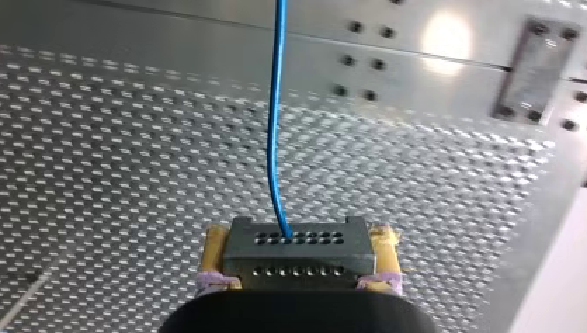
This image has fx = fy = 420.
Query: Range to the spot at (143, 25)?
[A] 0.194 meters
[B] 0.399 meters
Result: [B]
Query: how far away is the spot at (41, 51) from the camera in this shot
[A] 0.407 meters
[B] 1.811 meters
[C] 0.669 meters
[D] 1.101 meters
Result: [A]
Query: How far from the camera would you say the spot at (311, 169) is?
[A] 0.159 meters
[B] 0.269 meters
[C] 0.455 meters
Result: [C]
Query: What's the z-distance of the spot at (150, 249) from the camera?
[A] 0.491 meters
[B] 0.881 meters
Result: [A]
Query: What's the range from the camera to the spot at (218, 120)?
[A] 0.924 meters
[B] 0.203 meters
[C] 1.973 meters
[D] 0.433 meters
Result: [D]
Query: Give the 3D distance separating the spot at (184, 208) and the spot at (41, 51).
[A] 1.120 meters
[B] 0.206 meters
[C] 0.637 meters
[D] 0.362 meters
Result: [B]
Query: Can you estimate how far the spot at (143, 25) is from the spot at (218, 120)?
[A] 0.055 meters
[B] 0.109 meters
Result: [B]
